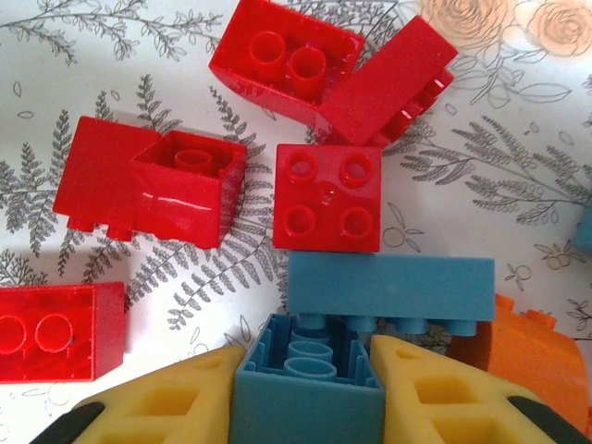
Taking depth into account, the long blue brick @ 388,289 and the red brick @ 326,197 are 3.4 cm apart.
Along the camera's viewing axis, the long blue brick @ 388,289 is 11.0 cm out.
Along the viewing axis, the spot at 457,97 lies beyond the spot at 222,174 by 2.8 cm.
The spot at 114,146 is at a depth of 13.2 cm.
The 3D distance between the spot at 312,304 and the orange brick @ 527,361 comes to 6.8 cm.
